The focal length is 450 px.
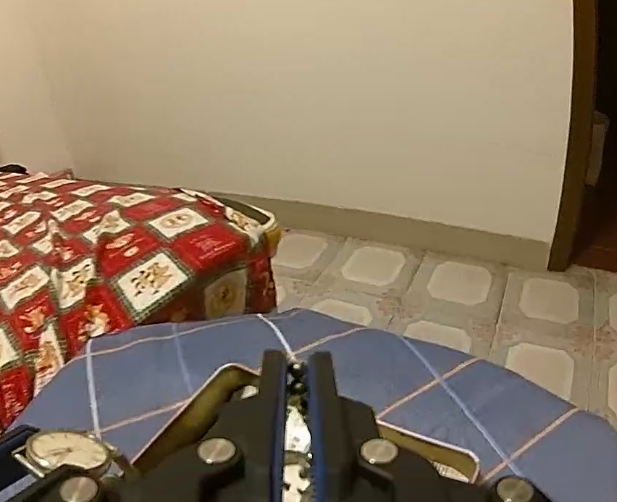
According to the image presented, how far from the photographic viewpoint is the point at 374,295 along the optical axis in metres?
1.345

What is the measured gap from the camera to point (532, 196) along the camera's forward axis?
1.207m

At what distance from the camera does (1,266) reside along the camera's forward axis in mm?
584

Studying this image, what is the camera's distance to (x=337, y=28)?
1186mm

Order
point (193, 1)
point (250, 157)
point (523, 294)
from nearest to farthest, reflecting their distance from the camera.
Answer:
1. point (523, 294)
2. point (193, 1)
3. point (250, 157)

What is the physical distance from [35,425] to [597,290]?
1.437 meters

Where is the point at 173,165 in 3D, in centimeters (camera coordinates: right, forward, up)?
(-58.3, 183.8, 37.1)

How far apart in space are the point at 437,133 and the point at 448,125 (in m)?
0.045

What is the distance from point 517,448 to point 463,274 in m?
1.157

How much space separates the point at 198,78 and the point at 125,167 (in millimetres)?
736

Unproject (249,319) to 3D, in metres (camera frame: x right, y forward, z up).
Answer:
(-0.058, 0.430, -0.068)

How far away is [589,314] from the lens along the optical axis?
1108 millimetres

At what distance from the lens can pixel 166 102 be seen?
165.2 centimetres

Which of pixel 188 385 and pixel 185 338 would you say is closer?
pixel 188 385

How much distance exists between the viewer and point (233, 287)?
0.585 metres

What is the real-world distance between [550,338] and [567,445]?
37.77 inches

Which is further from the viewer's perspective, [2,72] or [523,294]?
[2,72]

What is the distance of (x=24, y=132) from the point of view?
6.402ft

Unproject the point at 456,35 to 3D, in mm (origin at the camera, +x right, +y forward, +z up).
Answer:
(402, 1045, 575)

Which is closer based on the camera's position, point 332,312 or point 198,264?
point 198,264

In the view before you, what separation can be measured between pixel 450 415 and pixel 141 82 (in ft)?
5.780

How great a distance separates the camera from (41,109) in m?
1.984

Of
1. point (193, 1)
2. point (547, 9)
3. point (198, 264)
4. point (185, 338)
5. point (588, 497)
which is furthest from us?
point (193, 1)
